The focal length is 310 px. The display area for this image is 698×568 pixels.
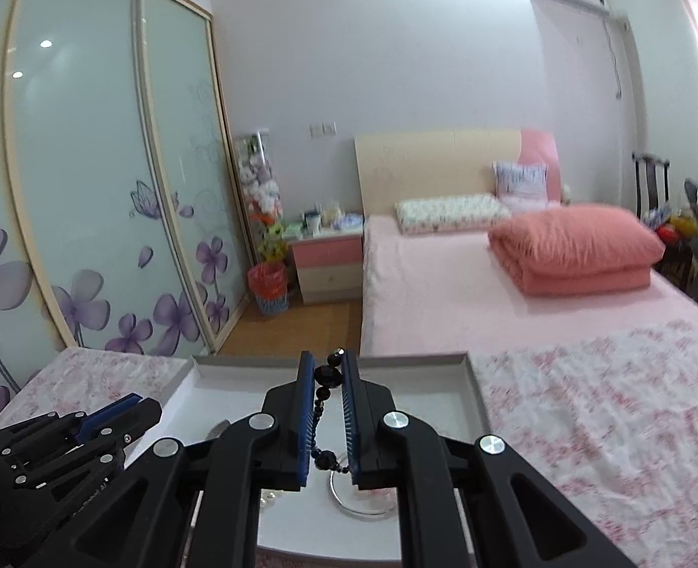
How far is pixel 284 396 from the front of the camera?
9.3 centimetres

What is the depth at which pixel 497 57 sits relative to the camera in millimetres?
1592

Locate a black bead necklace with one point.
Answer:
(326, 384)

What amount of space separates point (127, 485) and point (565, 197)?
2.535 m

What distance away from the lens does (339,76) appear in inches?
69.67

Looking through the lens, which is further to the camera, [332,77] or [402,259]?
[332,77]

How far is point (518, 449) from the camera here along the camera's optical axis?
0.218 metres

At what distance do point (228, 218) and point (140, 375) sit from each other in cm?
179.7

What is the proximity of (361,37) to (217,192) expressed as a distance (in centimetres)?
145.4

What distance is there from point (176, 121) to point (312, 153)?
954mm

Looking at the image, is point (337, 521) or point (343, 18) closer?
point (337, 521)

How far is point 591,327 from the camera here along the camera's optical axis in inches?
30.46

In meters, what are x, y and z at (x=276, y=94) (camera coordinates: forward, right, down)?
(1.833, -0.479, -1.313)

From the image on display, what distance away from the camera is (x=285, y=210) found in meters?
2.185

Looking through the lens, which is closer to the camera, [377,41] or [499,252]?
[499,252]

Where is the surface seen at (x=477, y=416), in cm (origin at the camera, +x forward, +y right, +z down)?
(24.3, 11.6, 11.6)

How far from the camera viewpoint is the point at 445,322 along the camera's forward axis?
37.35 inches

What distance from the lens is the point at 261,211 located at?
6.489 feet
